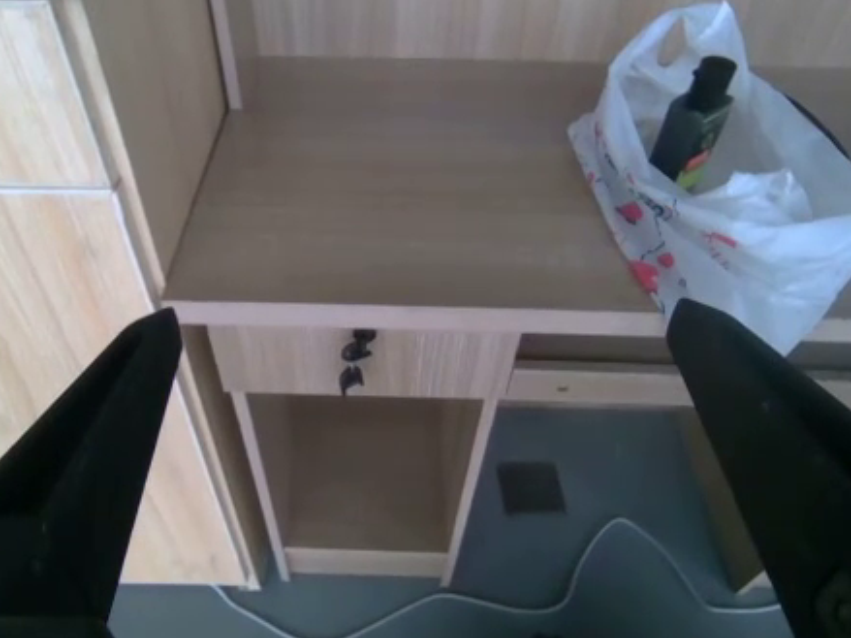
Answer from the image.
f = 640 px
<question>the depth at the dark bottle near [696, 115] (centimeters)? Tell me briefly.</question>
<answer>Relative to the camera, the dark bottle near [696, 115] sits at a depth of 55.6 cm.</answer>
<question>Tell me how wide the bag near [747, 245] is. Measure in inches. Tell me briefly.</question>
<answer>For the bag near [747, 245], the width is 11.6 in.</answer>
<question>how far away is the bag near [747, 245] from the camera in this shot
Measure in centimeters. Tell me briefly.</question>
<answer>From the lens, the bag near [747, 245] is about 45.3 cm away.</answer>
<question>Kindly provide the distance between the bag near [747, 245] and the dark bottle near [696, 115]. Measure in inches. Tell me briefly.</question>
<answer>The distance from the bag near [747, 245] to the dark bottle near [696, 115] is 6.6 in.</answer>
